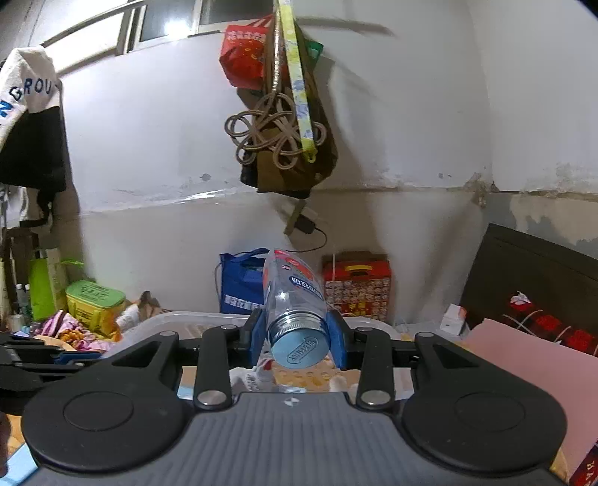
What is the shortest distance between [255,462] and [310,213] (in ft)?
3.141

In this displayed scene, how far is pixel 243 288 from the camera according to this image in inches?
35.65

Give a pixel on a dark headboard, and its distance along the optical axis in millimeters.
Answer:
[531, 268], 720 millimeters

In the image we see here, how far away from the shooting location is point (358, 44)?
86.3cm

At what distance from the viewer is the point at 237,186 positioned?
0.971 metres

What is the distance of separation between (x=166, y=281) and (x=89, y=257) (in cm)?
41.6

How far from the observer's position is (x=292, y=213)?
3.189 feet

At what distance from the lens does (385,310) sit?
1066 mm

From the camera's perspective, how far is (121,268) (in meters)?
1.017

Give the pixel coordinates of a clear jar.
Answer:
(290, 295)

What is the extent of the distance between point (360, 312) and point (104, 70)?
60.00 inches

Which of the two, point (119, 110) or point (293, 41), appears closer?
point (293, 41)

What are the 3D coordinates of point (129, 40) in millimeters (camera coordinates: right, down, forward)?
(-749, -945, 808)

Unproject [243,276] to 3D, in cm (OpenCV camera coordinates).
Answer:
(-17.2, 8.5, 90.6)

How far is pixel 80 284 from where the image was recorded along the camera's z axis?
0.962 meters

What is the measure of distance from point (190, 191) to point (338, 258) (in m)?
0.610

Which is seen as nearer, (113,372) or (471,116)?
(113,372)

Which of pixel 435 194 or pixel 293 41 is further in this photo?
pixel 435 194

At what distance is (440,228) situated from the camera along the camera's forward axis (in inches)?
41.22
